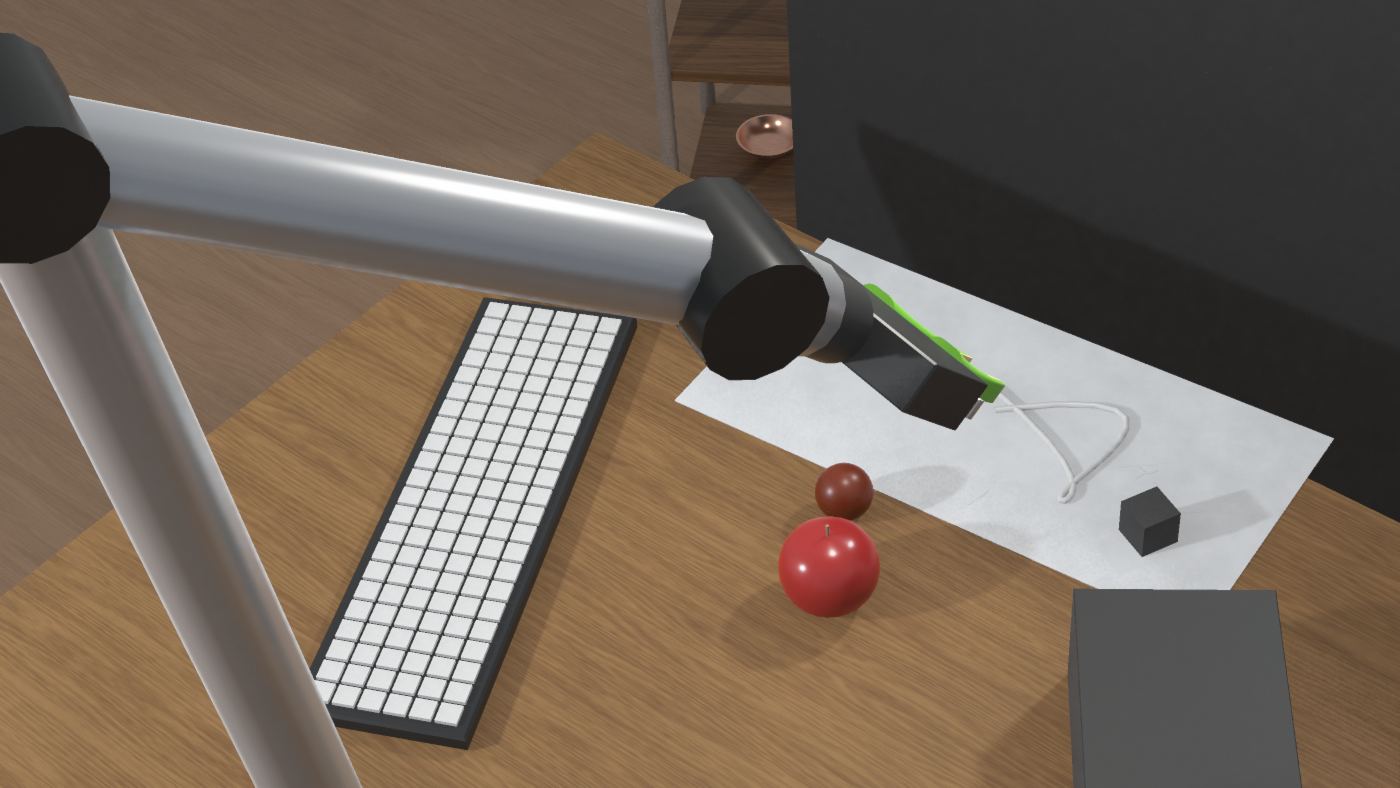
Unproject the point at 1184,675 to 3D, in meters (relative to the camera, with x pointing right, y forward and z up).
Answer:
(0.313, 1.609, -0.182)

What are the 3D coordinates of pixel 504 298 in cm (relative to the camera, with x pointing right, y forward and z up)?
(-16.1, 204.5, 7.9)

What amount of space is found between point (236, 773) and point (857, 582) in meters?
0.450

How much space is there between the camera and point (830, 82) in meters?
2.398

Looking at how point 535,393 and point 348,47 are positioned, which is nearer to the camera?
point 535,393

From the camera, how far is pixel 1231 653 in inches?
63.74

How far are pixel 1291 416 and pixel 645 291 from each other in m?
1.251

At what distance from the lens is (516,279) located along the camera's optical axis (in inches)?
43.56

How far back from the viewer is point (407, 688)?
173.7cm

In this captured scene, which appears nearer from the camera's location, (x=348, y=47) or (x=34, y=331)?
(x=34, y=331)

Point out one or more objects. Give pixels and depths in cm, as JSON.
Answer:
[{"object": "block", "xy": [1149, 521], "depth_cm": 178.6}, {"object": "keyboard", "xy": [470, 523], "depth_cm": 184.5}]

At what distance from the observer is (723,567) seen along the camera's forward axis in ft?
5.976

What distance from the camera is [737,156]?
10.369 feet

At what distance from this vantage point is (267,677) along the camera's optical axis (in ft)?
4.124

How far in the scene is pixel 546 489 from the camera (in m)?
1.865

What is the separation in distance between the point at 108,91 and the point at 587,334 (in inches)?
62.77

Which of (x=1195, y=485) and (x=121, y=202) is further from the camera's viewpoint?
(x=1195, y=485)

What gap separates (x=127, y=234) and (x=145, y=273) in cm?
8.4
